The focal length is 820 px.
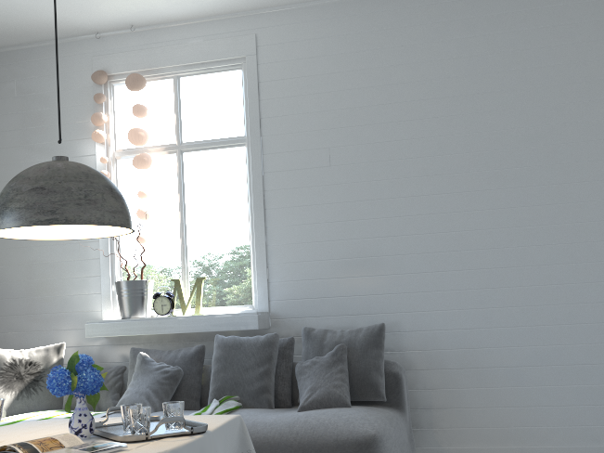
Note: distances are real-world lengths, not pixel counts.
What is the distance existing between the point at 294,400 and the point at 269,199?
1.65m

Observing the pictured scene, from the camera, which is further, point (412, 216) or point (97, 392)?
point (412, 216)

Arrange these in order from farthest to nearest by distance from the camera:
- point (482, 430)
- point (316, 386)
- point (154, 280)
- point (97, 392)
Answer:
point (154, 280) → point (482, 430) → point (316, 386) → point (97, 392)

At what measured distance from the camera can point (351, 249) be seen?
21.2ft

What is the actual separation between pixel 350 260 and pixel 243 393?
1.36m

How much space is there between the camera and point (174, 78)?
23.1 ft

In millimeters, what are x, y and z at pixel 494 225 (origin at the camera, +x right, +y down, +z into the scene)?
(1452, -10, 6167)

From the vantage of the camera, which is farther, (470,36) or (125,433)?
(470,36)

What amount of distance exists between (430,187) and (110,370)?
288 centimetres

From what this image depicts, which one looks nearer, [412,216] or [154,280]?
[412,216]

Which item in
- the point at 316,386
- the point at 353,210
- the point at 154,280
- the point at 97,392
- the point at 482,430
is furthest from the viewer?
the point at 154,280

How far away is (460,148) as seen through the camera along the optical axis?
6288mm

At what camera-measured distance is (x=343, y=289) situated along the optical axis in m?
6.43

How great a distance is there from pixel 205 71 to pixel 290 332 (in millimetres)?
2297

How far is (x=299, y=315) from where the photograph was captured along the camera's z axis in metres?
6.51

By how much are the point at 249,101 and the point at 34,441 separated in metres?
4.16

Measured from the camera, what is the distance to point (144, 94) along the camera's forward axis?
281 inches

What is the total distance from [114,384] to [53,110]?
8.22ft

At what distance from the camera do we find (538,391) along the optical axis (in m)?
5.97

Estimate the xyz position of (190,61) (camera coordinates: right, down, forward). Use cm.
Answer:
(-92, -136, 695)

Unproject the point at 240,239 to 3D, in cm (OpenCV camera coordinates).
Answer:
(-50, 11, 678)

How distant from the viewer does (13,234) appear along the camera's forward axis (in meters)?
3.69

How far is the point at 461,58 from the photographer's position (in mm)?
6349
